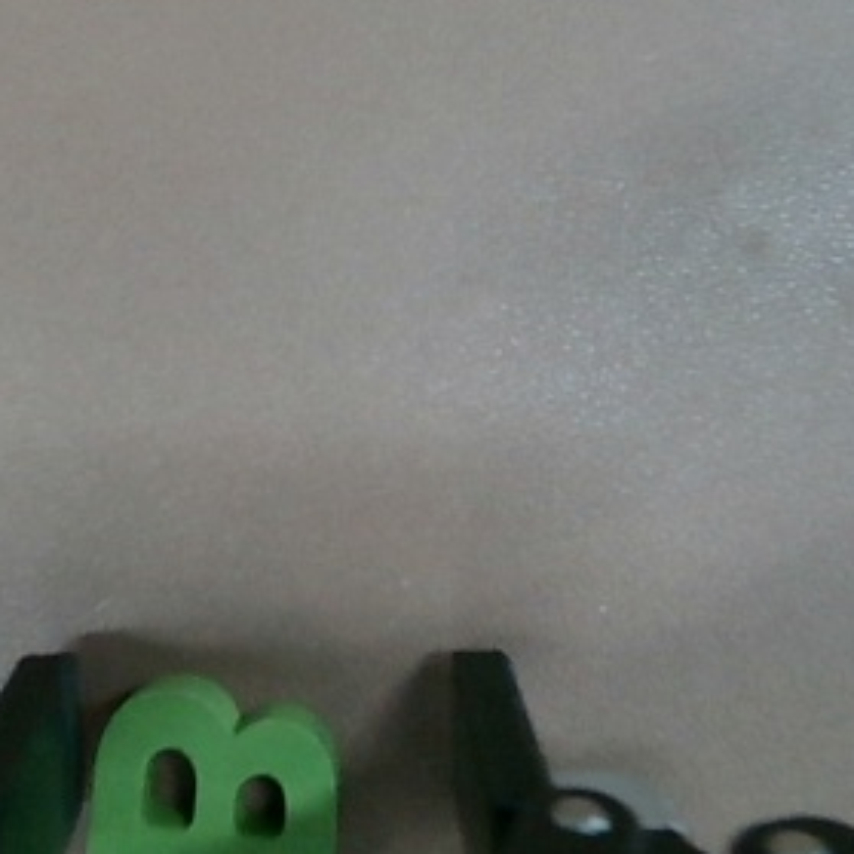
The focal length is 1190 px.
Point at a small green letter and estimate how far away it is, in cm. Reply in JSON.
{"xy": [212, 800], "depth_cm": 15.2}
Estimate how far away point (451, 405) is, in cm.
16.4
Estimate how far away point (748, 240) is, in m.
0.165
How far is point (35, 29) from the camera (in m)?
0.175
